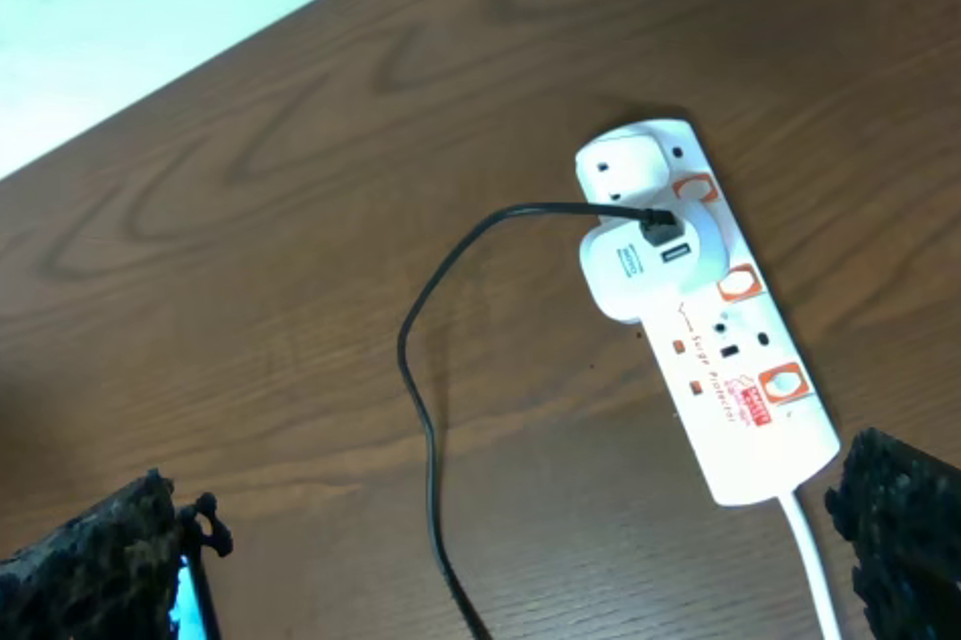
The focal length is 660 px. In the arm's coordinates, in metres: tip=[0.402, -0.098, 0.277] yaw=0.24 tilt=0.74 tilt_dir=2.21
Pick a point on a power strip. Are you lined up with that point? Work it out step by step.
Power strip: pixel (678, 282)
Going straight down, the gripper lands at: (660, 456)
Gap right in the image ≈ 0.018 m
Gap up in the image ≈ 0.083 m
Image right, in the arm's axes = (cos(yaw), sin(yaw)) = (cos(0.24), sin(0.24)) = (0.971, 0.238)
Image up, in the arm's axes = (-sin(yaw), cos(yaw)) = (-0.238, 0.971)
Move = gap right × image right + gap up × image up = 0.018 × (0.971, 0.238) + 0.083 × (-0.238, 0.971) = (-0.002, 0.085) m
Goal = tip + move = (0.402, -0.098) + (-0.002, 0.085) = (0.400, -0.013) m
Length of the move = √((-0.002)² + 0.085²) = 0.085 m
Lined up (within 0.02 m)? 0.085 ≥ 0.02, so no
